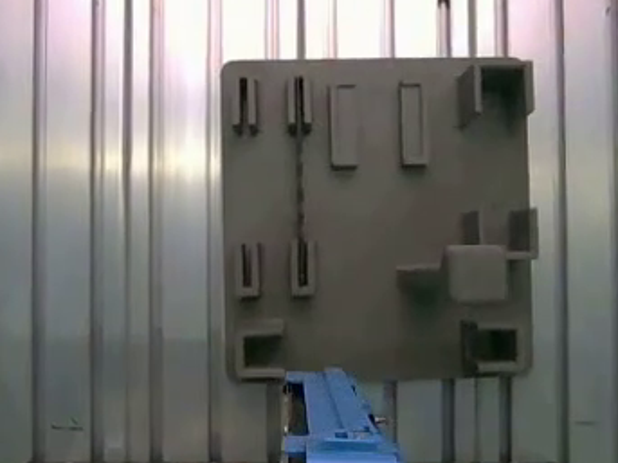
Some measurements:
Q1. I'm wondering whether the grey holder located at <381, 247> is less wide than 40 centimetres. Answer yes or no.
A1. yes

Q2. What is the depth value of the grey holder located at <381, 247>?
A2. about 19.0 inches

